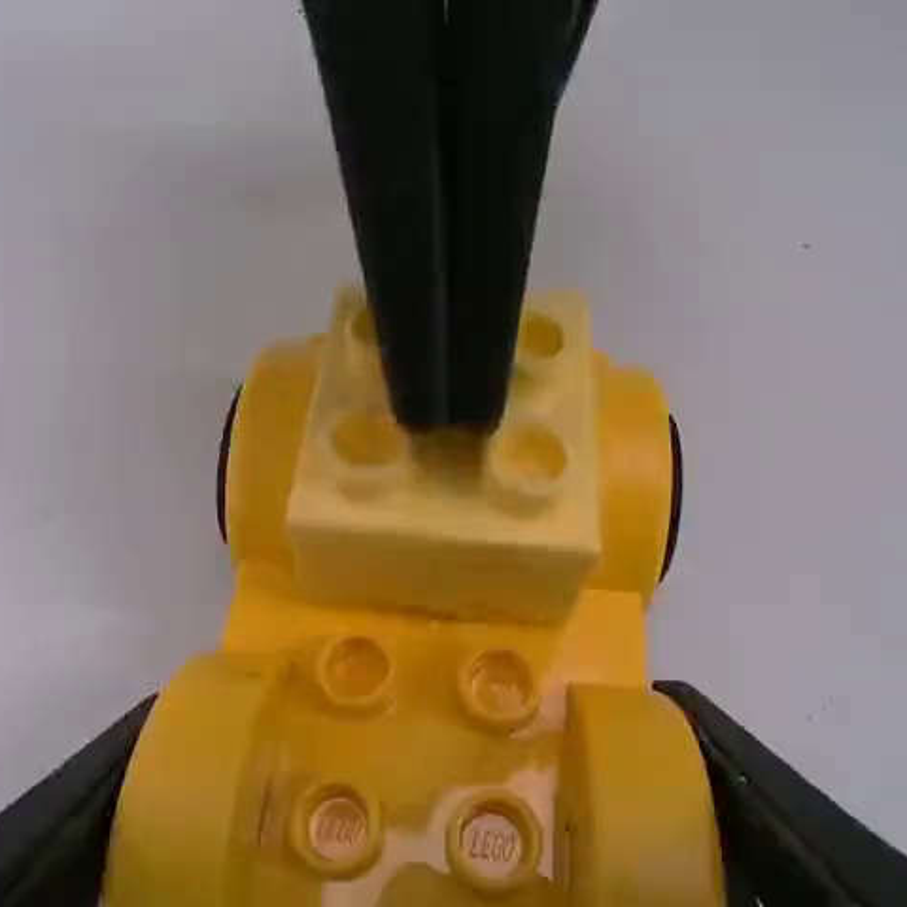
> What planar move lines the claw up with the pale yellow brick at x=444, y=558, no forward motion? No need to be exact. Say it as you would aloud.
Right: zero centimetres, then up: three centimetres.
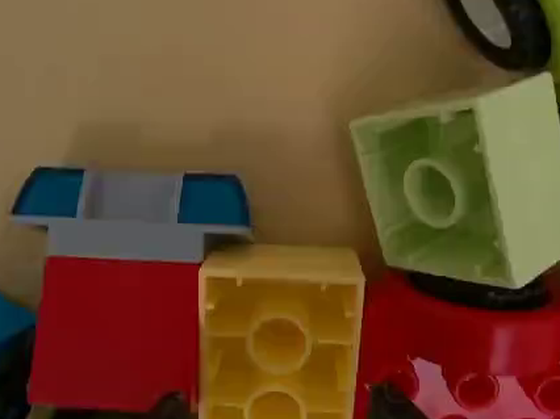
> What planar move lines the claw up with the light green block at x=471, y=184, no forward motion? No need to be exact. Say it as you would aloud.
Right: three centimetres, then up: four centimetres.
